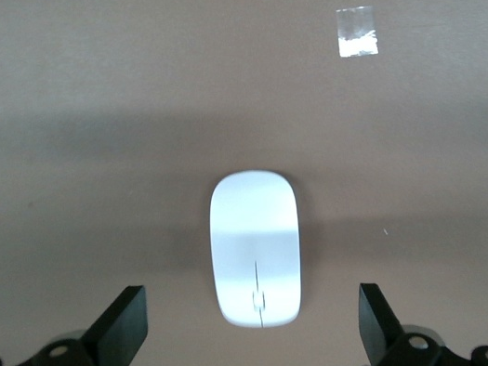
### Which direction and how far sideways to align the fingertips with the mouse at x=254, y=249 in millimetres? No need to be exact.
6 to the left

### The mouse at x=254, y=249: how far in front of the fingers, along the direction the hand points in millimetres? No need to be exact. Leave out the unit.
85

